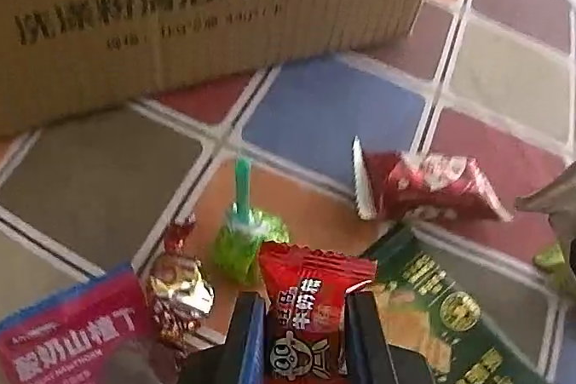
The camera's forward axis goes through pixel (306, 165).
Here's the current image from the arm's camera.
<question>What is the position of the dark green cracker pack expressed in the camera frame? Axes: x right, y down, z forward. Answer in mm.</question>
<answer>(48, 52, 167)</answer>
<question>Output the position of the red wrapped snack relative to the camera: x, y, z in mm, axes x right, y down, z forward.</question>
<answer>(46, 3, 189)</answer>
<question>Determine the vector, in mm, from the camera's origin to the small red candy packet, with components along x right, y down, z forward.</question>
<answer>(0, 33, 109)</answer>
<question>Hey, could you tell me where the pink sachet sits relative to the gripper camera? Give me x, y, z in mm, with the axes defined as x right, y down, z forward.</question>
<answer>(-70, 54, 142)</answer>
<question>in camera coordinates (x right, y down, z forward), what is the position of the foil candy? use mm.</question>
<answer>(-39, 36, 156)</answer>
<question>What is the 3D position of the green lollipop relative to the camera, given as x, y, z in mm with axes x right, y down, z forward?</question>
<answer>(-18, 19, 160)</answer>
